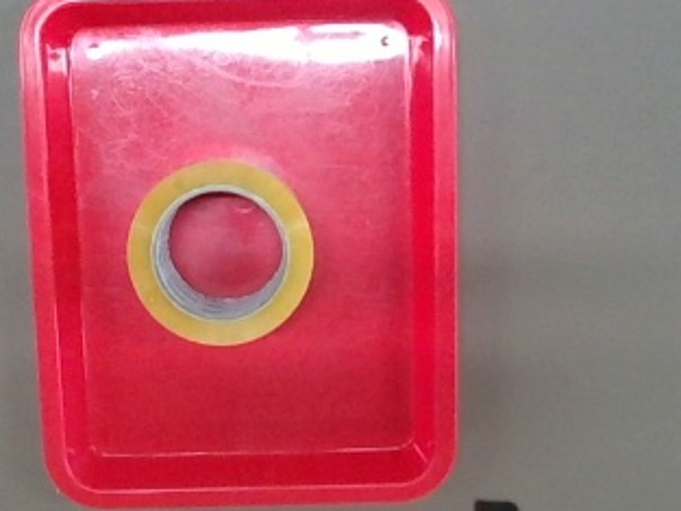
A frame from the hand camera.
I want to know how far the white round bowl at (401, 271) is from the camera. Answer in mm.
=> I don't see the white round bowl anywhere in the frame.
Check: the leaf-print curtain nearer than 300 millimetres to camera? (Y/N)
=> No leaf-print curtain in view, so I can't say.
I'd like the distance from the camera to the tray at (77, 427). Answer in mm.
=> 544 millimetres.
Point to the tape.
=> (223, 253)
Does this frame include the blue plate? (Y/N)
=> N.
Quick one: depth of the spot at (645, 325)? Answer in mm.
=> 572 millimetres.
